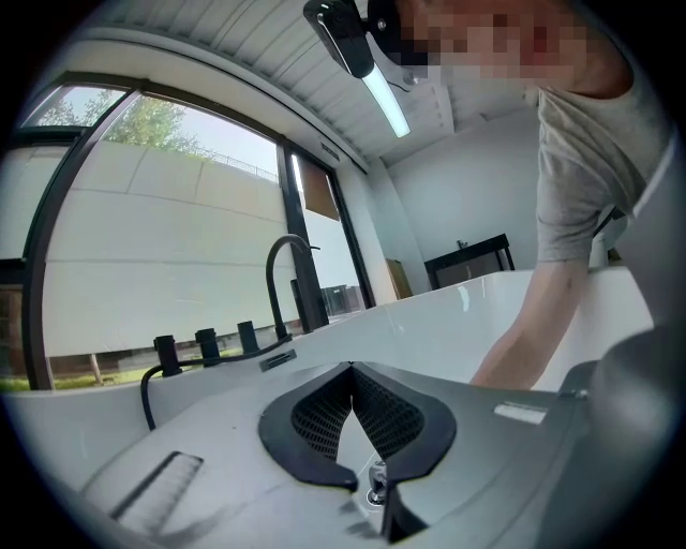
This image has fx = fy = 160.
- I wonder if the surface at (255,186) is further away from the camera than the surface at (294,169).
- No
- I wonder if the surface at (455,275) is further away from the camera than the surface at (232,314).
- Yes
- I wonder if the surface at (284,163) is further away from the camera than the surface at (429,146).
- No
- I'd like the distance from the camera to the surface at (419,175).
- 2.14m
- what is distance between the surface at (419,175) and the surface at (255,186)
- 2.28m
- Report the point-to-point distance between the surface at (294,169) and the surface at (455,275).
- 2.16m
